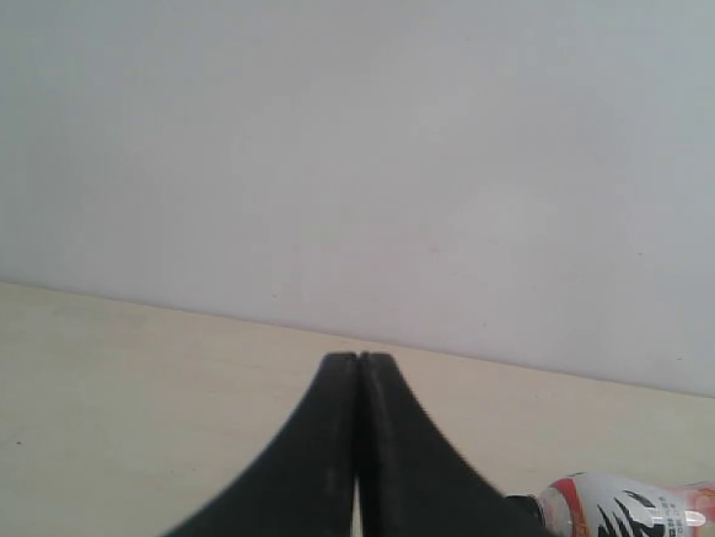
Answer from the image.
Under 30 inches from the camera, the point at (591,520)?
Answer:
Yes
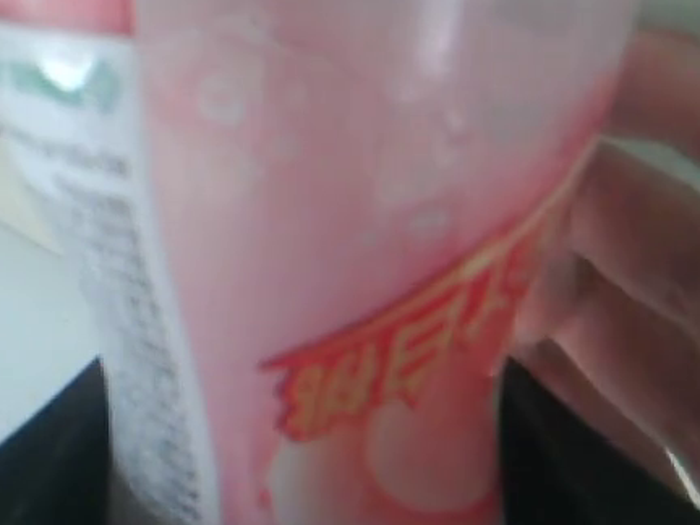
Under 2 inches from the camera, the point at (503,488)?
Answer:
No
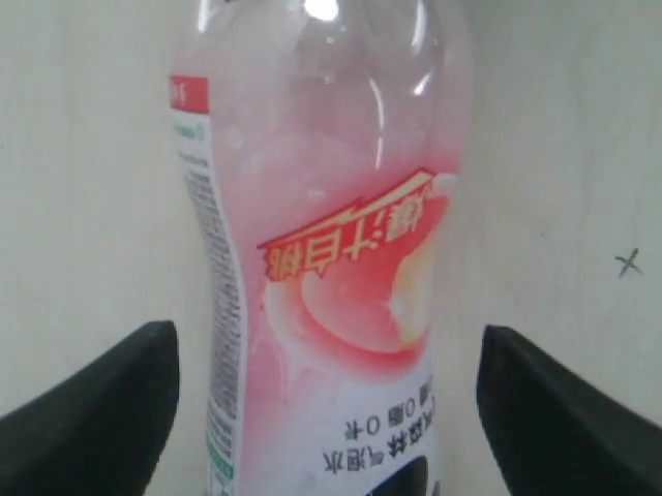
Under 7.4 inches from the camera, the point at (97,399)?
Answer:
Yes
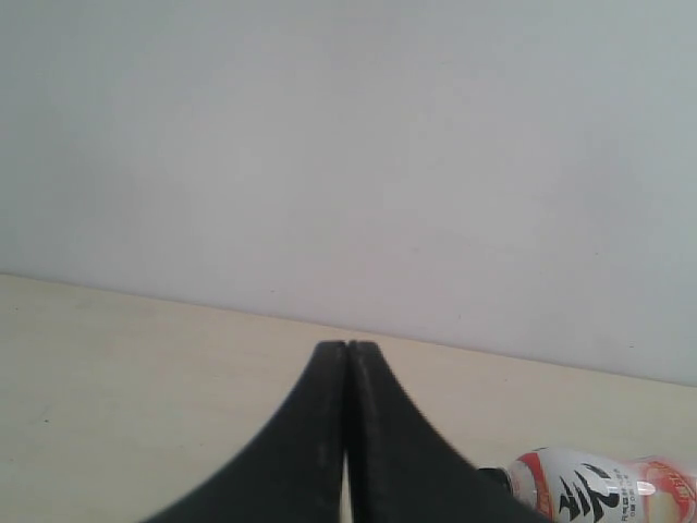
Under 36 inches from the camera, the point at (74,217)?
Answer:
Yes
